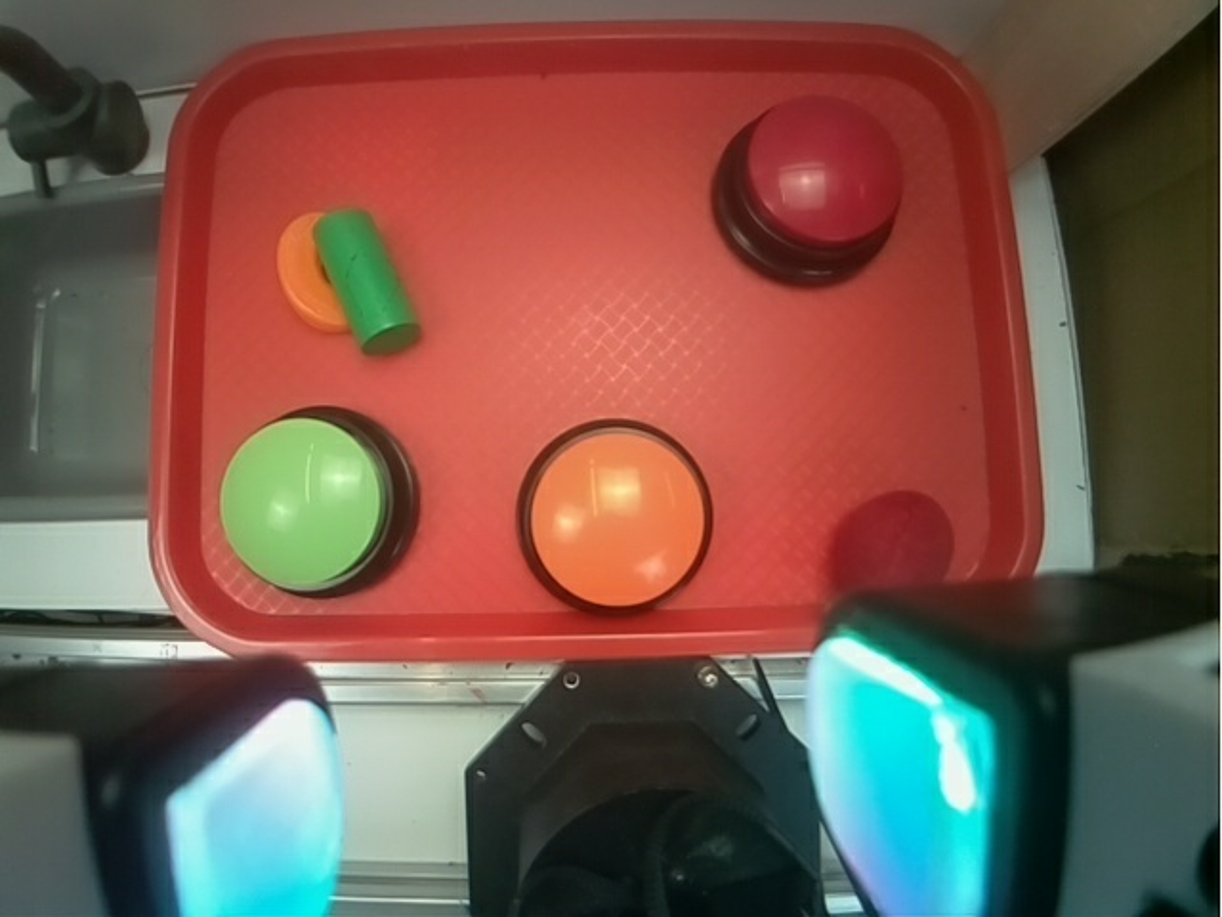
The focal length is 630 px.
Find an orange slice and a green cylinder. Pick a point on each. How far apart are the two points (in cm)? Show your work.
Orange slice: pixel (302, 274), depth ≈ 27.9 cm
Green cylinder: pixel (367, 277), depth ≈ 27.1 cm
Difference across the image ≈ 3.3 cm
Depth difference = 27.9 − 27.1 = 0.8 cm
Distance = √(difference across the image² + depth difference²) = √(3.3² + 0.8²) = 3.4 cm
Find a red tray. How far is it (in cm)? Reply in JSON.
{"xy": [590, 58], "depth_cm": 29.5}
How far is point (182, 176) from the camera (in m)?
0.283
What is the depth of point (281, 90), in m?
0.298
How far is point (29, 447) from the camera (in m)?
0.297
